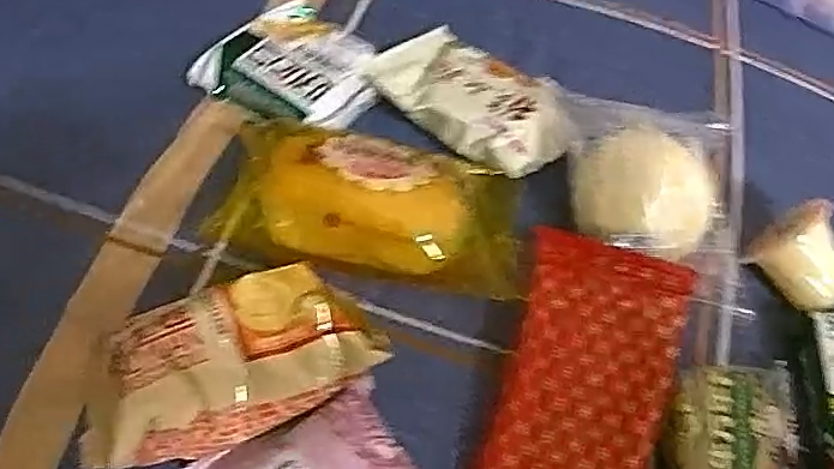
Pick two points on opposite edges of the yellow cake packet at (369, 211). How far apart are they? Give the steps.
Real span ~ 4.9 cm
Edge pixels: (360, 270), (382, 139)
Span in the image = sqrt((382 - 360)**2 + (270 - 139)**2) = 133 px
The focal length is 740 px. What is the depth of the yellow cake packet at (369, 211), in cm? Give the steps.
Depth = focal length * real span / span in the image = 740 * 4.9 / 133 = 27.3 cm
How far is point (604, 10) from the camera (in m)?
0.35
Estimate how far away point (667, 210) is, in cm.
24.6
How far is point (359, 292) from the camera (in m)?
0.27
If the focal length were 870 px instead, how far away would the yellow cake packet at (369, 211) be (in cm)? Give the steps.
Depth = focal length * real span / span in the image = 870 * 4.9 / 133 = 32.1 cm
